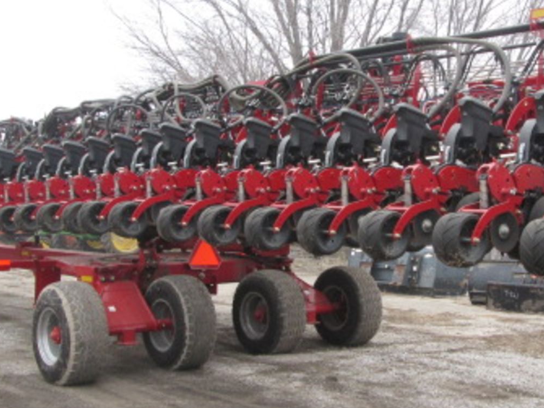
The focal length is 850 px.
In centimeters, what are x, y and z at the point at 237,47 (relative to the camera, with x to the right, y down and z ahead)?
(-98, -460, 2527)

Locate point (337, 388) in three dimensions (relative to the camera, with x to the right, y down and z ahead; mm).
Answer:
(592, 1670, 7693)

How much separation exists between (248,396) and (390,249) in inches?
86.9

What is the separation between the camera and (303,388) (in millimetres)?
7705

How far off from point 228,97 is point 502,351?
14.0 feet

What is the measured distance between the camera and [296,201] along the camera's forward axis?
709 centimetres

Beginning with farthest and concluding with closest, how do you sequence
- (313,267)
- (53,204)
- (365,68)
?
(313,267), (53,204), (365,68)

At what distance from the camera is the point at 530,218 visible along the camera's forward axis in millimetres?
5560

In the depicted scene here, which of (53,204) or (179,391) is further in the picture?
(53,204)

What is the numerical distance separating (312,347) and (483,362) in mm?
2063

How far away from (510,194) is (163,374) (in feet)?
14.2

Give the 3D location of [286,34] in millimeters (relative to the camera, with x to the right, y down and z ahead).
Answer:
(412, -4841, 24535)

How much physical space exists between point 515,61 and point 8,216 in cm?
676

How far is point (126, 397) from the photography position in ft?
24.4

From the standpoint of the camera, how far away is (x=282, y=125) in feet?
26.1

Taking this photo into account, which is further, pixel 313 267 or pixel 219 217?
pixel 313 267

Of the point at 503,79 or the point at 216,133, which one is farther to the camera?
the point at 216,133

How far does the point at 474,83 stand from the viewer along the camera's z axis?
7.28 m

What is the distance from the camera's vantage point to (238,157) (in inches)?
319

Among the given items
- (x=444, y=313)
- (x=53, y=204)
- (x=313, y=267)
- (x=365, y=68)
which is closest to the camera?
(x=365, y=68)

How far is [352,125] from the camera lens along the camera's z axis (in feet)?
23.4

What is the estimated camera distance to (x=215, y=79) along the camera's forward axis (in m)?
9.96

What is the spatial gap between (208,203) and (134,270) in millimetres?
1558
